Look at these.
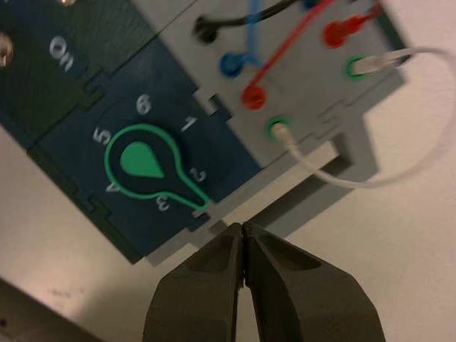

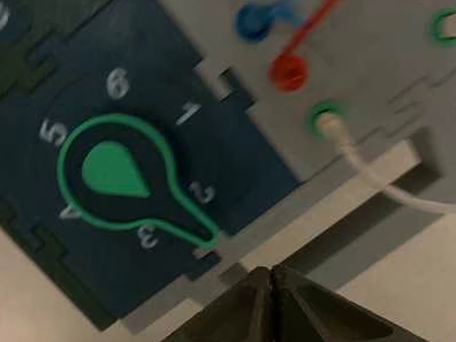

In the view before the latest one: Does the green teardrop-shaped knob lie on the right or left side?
left
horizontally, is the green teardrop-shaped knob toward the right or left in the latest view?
left
